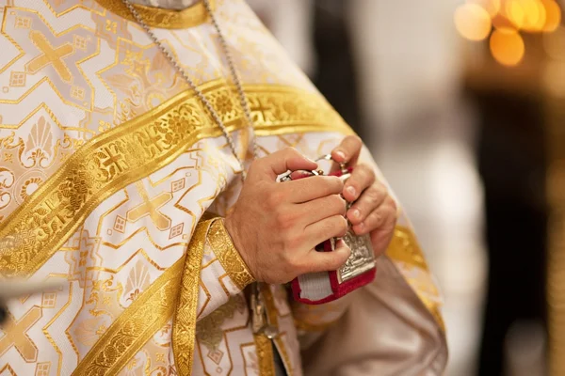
Tell me the distance from the viewpoint to the engraved metal plate. Answer in cm. Tell me briefly.
101.1 cm or so.
Tell me how far into the scene pixel (303, 89) sits, measured from the camera. Answer in cm. Tell me briefly.
It's roughly 114.8 cm from the lens.
If I drew a straight line from the sleeve cuff at (229, 255) to the small book at (341, 276), how long would it be in cm? Tell me briefly.
It's about 9.4 cm.
What's the straight distance from pixel (303, 89) over to the engraved metal plate at (357, 257) in cm? Tell me briefly.
I'd say 21.0 cm.
How far does the camera sit from the sleeve cuff at (229, 255) in cm? Tell me briefly.
98.0 cm, roughly.
Tell me how far into the scene the small book sits, measured from the camera. Answer in cm. Tell me briefly.
Maybe 98.3 cm.
